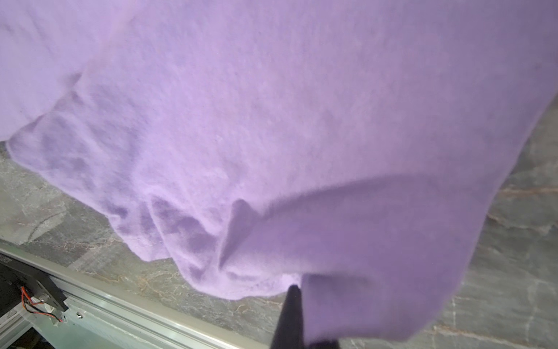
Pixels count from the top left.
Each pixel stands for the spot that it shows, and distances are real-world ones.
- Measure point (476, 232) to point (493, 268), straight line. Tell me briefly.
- Looks like 1.8 centimetres.
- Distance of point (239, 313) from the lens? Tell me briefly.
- About 18.5 centimetres from the camera.
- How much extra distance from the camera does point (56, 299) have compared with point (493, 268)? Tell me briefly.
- Looks like 28.7 centimetres.
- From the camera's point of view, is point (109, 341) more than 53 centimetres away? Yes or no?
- no
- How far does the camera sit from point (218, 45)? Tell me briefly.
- Estimated at 8.0 centimetres.
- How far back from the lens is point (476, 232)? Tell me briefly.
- Looks like 7.8 centimetres.
